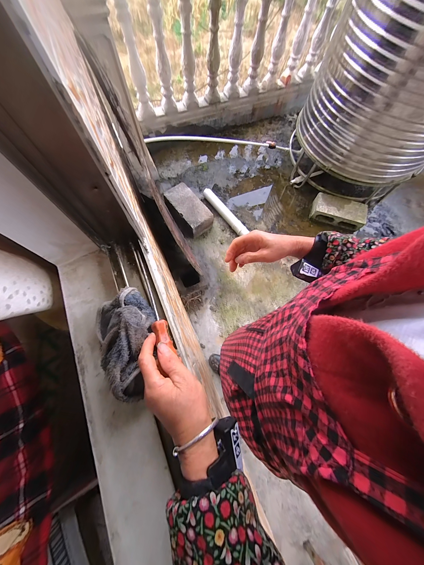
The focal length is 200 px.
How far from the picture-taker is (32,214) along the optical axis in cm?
28.2

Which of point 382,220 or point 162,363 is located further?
point 382,220

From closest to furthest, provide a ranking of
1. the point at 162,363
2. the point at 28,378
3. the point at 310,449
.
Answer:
the point at 310,449 < the point at 162,363 < the point at 28,378

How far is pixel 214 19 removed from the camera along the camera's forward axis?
1.274 meters

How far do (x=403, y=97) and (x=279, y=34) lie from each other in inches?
40.97

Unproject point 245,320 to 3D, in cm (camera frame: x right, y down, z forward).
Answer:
(23.8, 26.5, 139.6)

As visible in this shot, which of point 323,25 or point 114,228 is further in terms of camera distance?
point 323,25

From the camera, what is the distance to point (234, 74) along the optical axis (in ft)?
5.207

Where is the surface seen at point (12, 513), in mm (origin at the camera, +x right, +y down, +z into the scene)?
(-354, 410, 353)

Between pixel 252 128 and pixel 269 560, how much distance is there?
2.508 m

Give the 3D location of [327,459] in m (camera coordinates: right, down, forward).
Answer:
(0.087, 0.133, 0.150)

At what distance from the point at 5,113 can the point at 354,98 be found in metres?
1.581

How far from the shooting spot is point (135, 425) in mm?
311

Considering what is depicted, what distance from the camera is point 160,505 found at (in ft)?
0.919

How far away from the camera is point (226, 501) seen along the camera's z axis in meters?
0.180

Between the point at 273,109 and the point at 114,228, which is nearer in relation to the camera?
the point at 114,228

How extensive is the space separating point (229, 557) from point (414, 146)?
1.837 m

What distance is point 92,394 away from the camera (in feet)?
1.063

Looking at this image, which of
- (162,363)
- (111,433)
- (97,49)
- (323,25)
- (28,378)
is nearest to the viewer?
(162,363)

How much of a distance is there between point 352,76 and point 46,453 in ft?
6.248

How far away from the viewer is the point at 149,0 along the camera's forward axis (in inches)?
45.29

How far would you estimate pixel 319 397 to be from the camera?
160 mm

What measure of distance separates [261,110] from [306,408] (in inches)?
96.31
